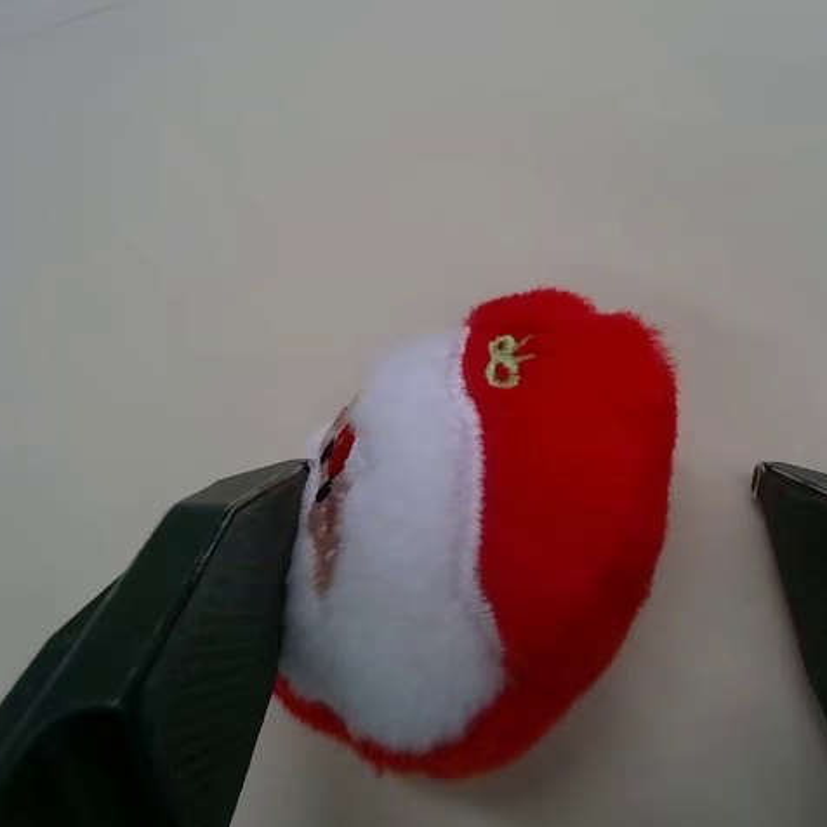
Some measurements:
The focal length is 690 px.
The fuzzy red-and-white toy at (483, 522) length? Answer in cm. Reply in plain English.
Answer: Estimated 6.3 cm.
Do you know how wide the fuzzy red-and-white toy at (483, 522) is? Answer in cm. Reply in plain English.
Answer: I'd say 4.5 cm.
